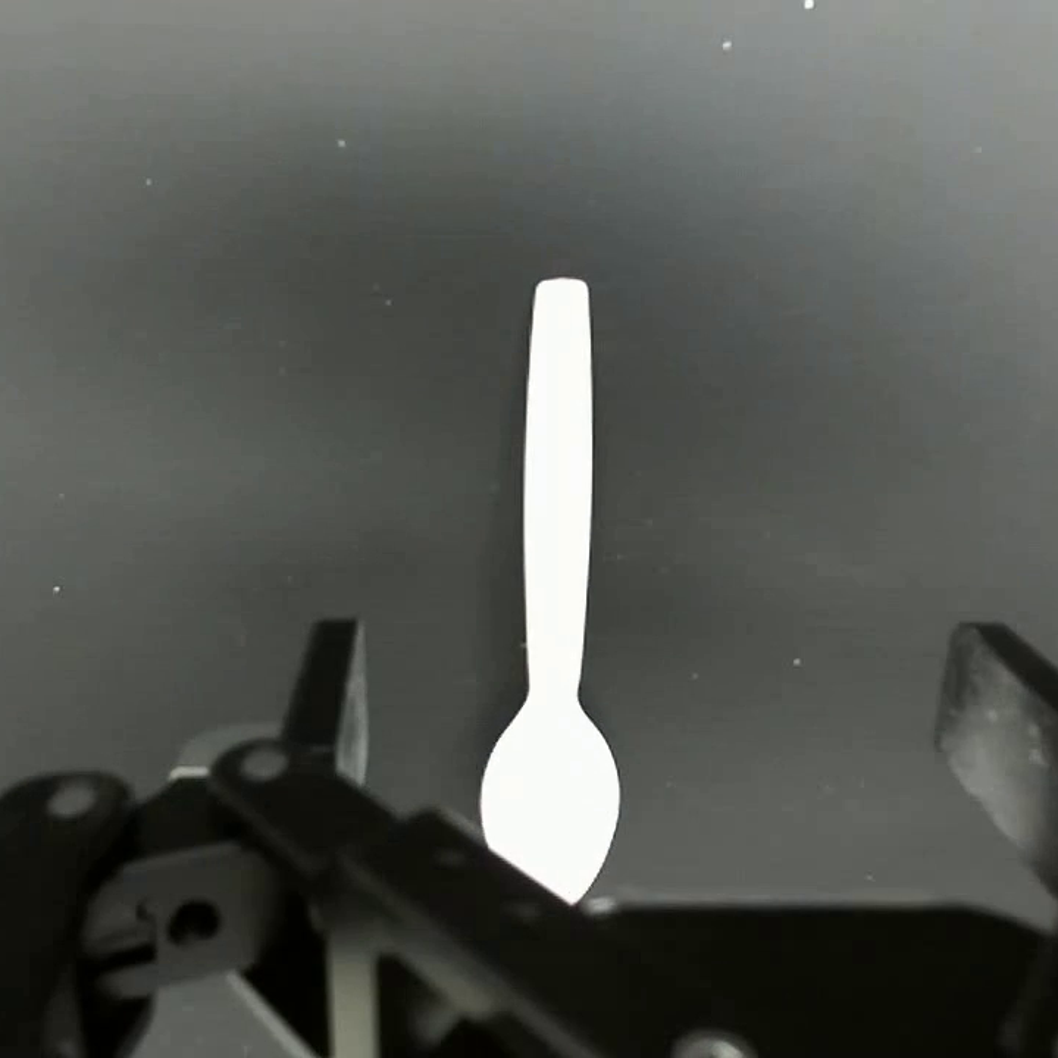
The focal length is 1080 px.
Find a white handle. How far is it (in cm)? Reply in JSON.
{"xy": [560, 310], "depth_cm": 21.0}
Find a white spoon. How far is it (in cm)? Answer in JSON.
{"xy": [547, 791], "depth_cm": 25.5}
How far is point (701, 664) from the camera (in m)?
0.24
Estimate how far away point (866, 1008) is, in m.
0.08
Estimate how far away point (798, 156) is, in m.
0.20
